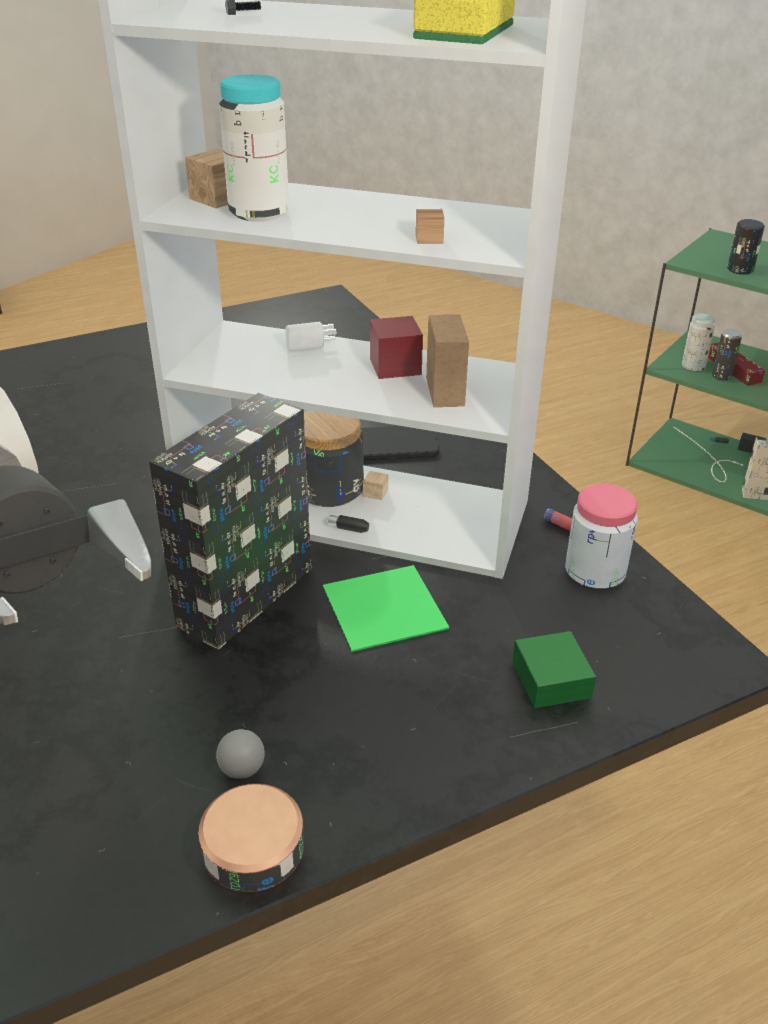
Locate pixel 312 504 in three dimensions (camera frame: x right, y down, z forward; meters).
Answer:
(-0.088, -0.009, 1.195)

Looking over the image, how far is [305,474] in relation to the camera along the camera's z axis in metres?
1.03

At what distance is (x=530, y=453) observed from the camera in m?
1.15

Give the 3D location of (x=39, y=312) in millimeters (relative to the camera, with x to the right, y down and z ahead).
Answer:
(-1311, -759, 3681)

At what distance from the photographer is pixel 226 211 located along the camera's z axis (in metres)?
1.00

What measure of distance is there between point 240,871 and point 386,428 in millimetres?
714

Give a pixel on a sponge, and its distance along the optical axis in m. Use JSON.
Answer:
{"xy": [462, 19], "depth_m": 0.798}

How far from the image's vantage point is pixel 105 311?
12.113ft

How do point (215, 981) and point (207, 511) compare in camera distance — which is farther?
point (215, 981)

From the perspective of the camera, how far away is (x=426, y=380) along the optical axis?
42.56 inches

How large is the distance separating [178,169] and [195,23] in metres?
0.18

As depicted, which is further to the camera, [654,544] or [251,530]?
[654,544]

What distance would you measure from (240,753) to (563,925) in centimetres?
108.1

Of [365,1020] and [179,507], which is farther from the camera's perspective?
[365,1020]

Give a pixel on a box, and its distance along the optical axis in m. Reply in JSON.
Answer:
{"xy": [447, 360], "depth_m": 1.000}

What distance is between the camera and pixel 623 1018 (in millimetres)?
1564

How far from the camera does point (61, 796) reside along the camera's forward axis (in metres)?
0.85

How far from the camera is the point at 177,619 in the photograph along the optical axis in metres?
1.02

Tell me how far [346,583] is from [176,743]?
0.27m
